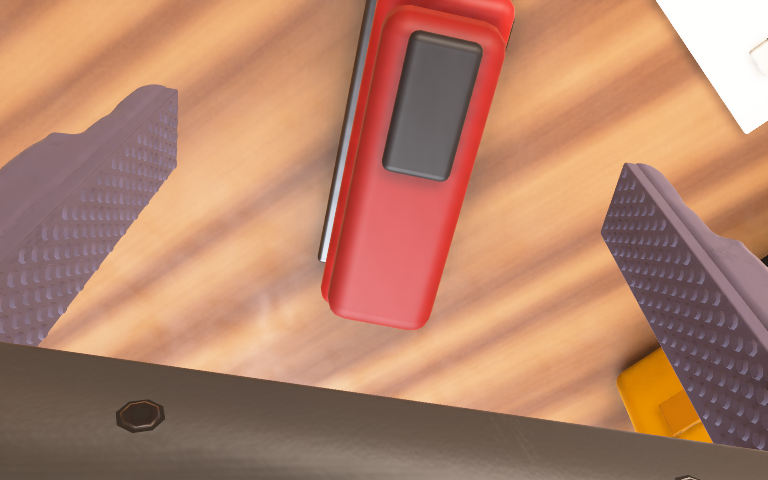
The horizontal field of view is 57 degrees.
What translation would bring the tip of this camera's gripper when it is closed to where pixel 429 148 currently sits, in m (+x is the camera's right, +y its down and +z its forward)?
(0.015, -0.016, 0.085)

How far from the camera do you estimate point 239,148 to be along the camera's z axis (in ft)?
1.20

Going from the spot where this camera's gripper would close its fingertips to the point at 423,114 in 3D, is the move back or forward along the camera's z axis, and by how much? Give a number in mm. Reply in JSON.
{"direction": "forward", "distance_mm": 78}

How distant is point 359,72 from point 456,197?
81 millimetres

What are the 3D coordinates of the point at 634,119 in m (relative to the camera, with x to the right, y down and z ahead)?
(0.126, -0.061, 0.355)

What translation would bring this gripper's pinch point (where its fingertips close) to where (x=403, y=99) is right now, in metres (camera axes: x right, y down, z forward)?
(0.004, -0.034, 0.076)

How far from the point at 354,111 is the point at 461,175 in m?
0.07

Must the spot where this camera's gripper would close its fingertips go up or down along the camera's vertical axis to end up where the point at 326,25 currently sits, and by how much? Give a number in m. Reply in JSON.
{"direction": "up", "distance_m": 0.080}

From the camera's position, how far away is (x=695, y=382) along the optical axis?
0.15 m

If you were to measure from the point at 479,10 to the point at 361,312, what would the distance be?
14.7 centimetres

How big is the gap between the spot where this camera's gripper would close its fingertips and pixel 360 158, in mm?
100

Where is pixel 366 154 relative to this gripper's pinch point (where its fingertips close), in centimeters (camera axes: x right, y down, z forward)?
(-1.2, -1.4, 9.5)

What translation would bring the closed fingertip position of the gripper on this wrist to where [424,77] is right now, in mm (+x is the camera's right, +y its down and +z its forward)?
(12, -42, 71)

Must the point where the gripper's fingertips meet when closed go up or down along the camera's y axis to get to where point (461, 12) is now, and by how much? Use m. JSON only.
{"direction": "up", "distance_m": 0.074}

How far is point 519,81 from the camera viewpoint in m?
0.35

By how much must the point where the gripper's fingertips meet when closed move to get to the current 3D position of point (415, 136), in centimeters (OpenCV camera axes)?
(0.9, -2.0, 8.2)

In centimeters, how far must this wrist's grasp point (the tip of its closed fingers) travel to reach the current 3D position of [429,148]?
8.7

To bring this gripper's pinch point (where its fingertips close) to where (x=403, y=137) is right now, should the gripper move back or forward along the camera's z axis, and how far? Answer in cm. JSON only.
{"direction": "forward", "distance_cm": 8.3}

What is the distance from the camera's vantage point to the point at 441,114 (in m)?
0.28

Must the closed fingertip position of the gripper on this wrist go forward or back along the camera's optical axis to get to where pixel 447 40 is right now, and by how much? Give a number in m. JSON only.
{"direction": "forward", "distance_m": 0.066}
